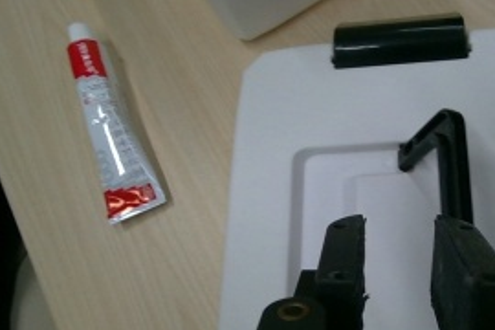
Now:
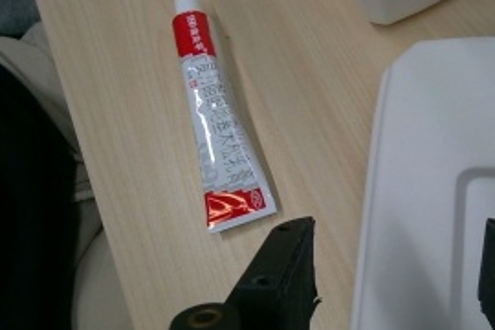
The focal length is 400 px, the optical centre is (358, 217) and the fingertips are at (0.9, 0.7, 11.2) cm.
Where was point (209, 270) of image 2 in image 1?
[113, 256]
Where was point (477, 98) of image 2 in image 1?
[309, 93]
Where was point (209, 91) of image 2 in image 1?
[101, 106]
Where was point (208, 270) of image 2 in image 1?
[112, 256]
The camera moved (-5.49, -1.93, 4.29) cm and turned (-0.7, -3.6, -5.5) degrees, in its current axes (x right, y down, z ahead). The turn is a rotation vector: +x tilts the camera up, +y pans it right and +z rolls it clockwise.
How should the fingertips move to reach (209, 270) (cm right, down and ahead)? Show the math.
Same point in image 1: (113, 256)
Lens distortion: small
Without the rotation = (113, 256) rotated by (0.7, 3.6, 5.5) degrees = (144, 228)
Parallax in x = 144 - 209 = -65 px
Pixels from centre = 144 - 358 = -214 px
Depth = (focal length · move right - pixels from centre · move ahead) / parallax = (400 · (-5.49) - (-214) · 4.29) / (-65) = (-2196 - (-918.06)) / (-65) = -1277.94 / (-65) = 19.7 cm
Right of the camera = (x - centre x) · depth / focal length = (209 - 358) · 19.7 / 400 = -7.3 cm
Down from the camera = (y - centre y) · depth / focal length = (270 - 217) · 19.7 / 400 = 2.6 cm
From the fingertips = (right, down, depth) - fingertips = (-7.3, 2.6, 19.7) - (0.9, 0.7, 11.2) = (-8.2, 1.9, 8.5) cm
Between the fingers? no
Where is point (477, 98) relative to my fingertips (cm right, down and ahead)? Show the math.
Same point in image 1: (309, 93)
Lens distortion: small
Without the rotation = (309, 93) rotated by (0.7, 3.6, 5.5) degrees = (346, 85)
Parallax in x = 346 - 477 = -131 px
Pixels from centre = 346 - 358 = -12 px
Depth = (focal length · move right - pixels from centre · move ahead) / parallax = (400 · (-5.49) - (-12) · 4.29) / (-131) = (-2196 - (-51.48)) / (-131) = -2144.52 / (-131) = 16.4 cm
Right of the camera = (x - centre x) · depth / focal length = (477 - 358) · 16.4 / 400 = 4.9 cm
Down from the camera = (y - centre y) · depth / focal length = (98 - 217) · 16.4 / 400 = -4.9 cm
From the fingertips = (right, down, depth) - fingertips = (4.9, -4.9, 16.4) - (0.9, 0.7, 11.2) = (4.0, -5.6, 5.2) cm
Between the fingers? no
